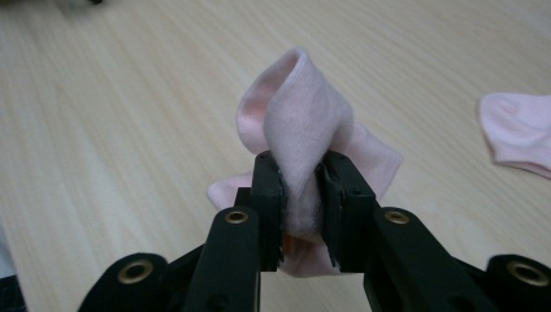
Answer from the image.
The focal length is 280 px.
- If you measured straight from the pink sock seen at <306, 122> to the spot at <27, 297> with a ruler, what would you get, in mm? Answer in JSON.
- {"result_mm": 209}
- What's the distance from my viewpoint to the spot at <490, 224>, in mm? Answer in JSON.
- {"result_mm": 199}
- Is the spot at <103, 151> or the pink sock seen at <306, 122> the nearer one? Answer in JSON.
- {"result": "pink sock seen at <306, 122>"}
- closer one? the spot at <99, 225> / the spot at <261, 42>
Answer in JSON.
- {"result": "spot at <99, 225>"}
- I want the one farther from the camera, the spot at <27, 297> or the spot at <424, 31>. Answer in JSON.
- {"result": "spot at <424, 31>"}
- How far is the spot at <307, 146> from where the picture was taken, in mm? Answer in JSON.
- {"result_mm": 80}
